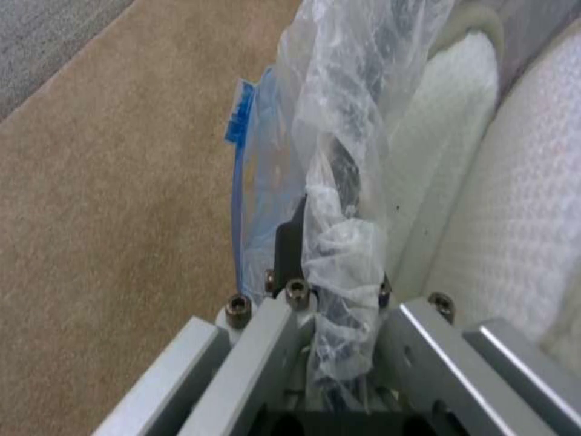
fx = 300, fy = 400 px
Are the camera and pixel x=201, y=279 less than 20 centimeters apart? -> no
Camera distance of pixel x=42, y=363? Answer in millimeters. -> 302 millimeters or so.
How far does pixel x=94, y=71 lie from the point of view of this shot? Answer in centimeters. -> I'd say 50.5 centimeters.
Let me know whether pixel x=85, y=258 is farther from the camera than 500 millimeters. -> no
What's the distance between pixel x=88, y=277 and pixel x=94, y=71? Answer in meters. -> The distance is about 0.304 meters.
